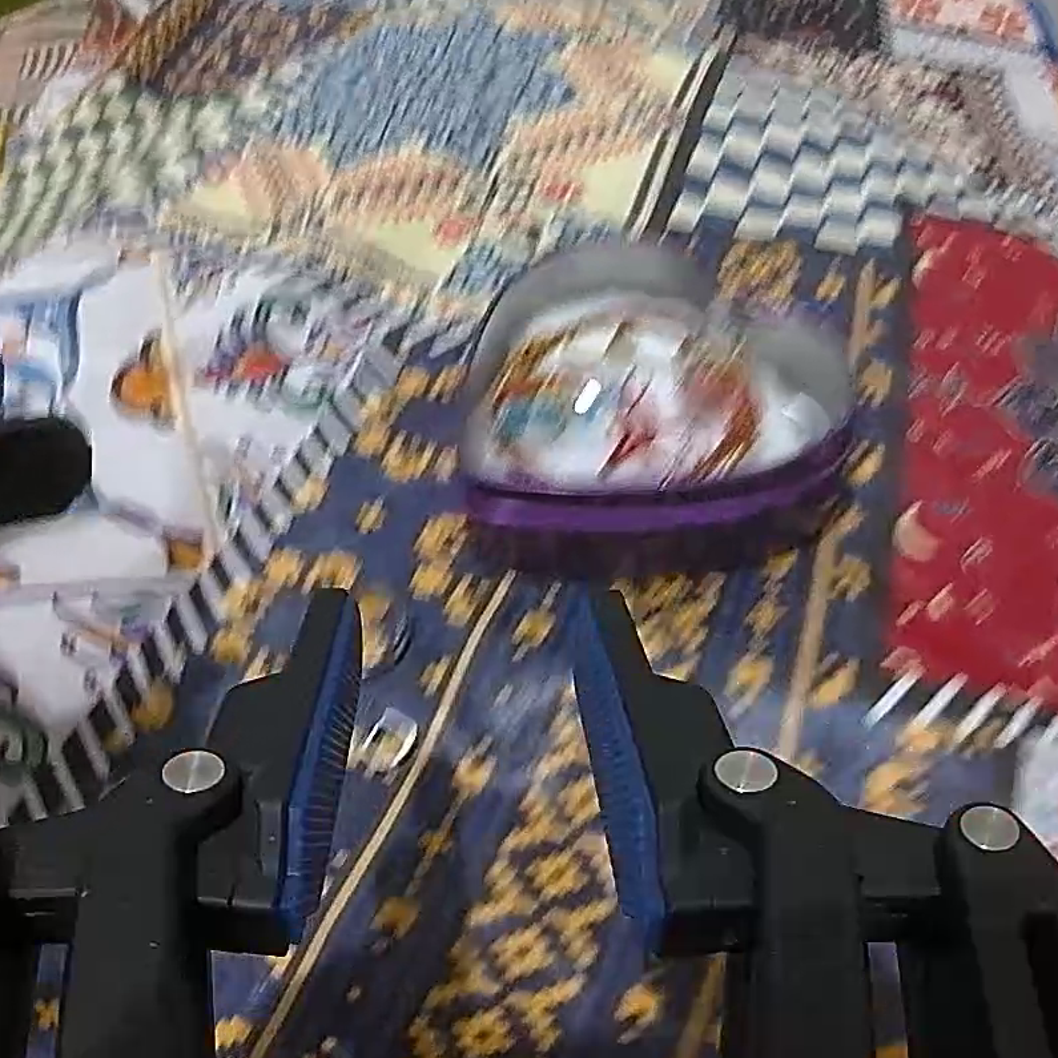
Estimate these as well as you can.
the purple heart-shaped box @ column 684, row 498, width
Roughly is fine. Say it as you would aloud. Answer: Nine centimetres.
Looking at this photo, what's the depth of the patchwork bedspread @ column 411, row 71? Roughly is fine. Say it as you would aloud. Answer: Thirty-five centimetres.
